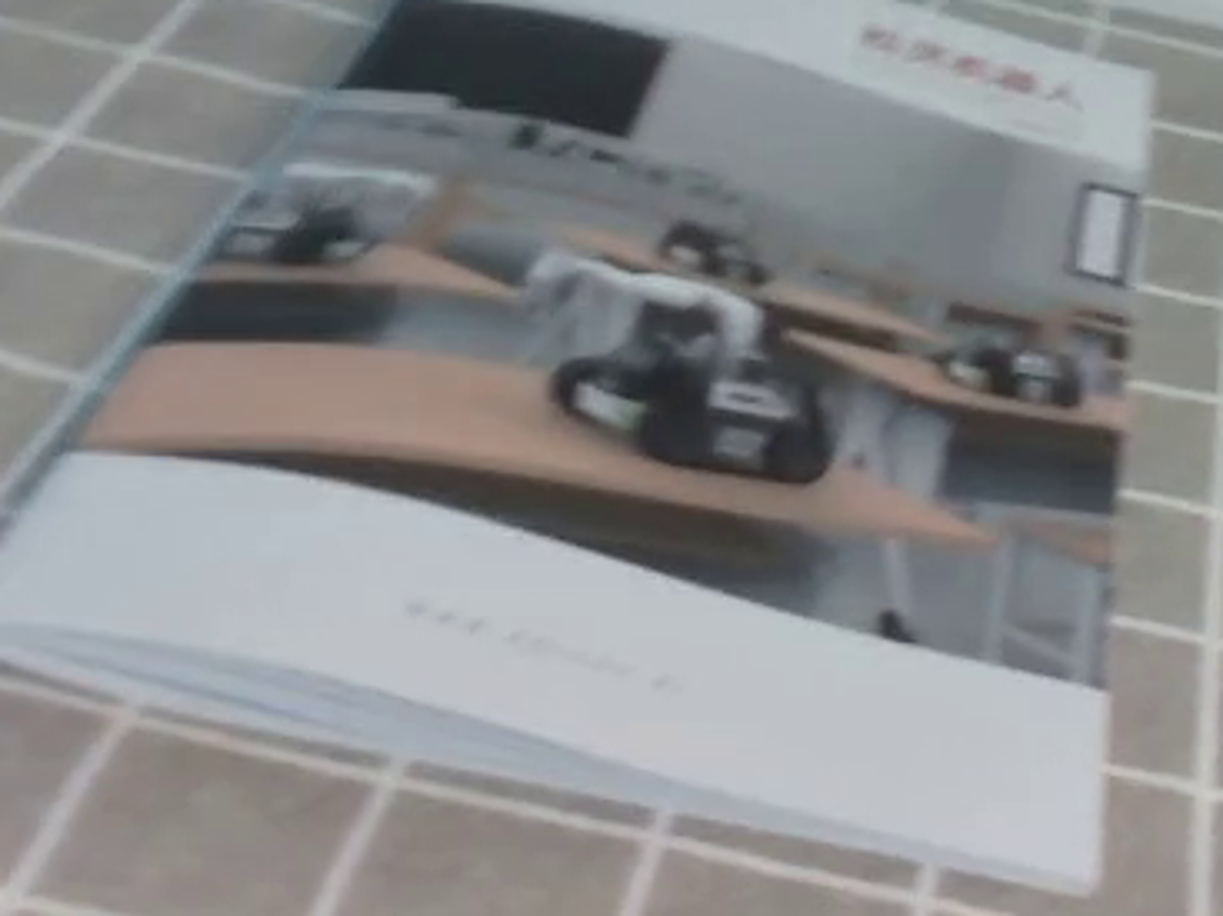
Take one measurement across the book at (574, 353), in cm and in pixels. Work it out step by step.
Real size ≈ 20.6 cm
Edge pixels: (186, 275), (1117, 462)
Apparent size = √((1117 - 186)² + (462 - 275)²) = 950 px
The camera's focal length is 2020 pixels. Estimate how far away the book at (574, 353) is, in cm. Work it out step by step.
Distance from the camera = focal length × real size / apparent size = 2020 × 20.6 / 950 = 43.8 cm
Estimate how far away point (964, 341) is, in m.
0.467
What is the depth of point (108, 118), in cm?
48.6
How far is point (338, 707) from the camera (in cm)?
35.8
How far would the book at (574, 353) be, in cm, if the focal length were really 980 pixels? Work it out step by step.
Distance from the camera = focal length × real size / apparent size = 980 × 20.6 / 950 = 21.3 cm
